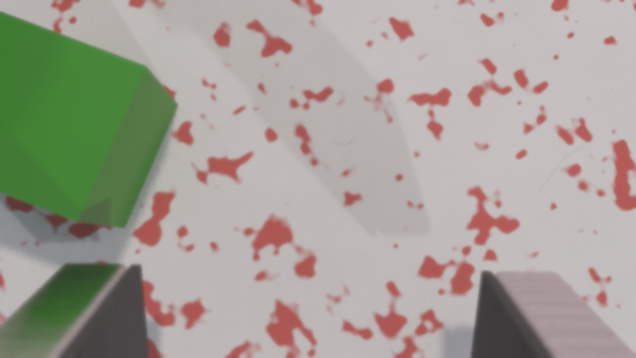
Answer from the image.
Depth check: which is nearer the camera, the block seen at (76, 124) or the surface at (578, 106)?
block seen at (76, 124)

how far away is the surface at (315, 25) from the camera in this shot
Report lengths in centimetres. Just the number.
13.5

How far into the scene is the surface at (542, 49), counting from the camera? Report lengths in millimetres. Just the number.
136

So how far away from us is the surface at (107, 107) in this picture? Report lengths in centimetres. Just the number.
10.2

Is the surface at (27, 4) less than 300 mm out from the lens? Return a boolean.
true

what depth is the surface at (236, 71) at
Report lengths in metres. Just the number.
0.133

